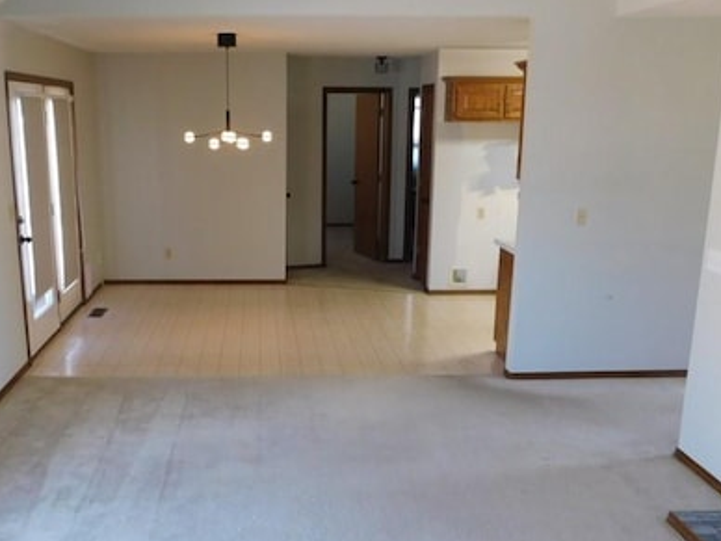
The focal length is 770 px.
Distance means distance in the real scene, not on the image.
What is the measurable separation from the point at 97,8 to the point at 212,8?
27.0 inches

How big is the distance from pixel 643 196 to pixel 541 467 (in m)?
2.13

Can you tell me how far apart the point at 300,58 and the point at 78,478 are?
6089mm

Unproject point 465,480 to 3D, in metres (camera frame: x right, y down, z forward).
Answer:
(0.51, 1.04, 3.81)

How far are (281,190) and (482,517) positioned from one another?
5.21m

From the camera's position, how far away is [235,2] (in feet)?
15.2

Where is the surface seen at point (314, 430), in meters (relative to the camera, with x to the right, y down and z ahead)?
(-0.26, 0.91, 4.33)

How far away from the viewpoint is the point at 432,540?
10.6 feet

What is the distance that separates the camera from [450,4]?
4842 mm

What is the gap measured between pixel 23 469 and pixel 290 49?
4.84m

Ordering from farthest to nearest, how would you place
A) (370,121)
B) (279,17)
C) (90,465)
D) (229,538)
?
(370,121) → (279,17) → (90,465) → (229,538)

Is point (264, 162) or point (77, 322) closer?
point (77, 322)

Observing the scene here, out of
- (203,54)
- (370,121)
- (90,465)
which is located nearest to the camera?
(90,465)

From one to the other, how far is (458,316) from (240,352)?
2.21 m

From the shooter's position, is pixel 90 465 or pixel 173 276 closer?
pixel 90 465

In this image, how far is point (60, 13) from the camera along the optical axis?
4502 millimetres

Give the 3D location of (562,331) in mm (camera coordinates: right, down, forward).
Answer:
(1342, 422, 5351)

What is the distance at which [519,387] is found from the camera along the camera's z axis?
17.1ft

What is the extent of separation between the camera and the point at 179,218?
8010 mm

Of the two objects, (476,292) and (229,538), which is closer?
(229,538)

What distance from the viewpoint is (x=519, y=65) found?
20.7 ft

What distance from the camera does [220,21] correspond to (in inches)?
193

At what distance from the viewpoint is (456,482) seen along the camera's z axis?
379 cm
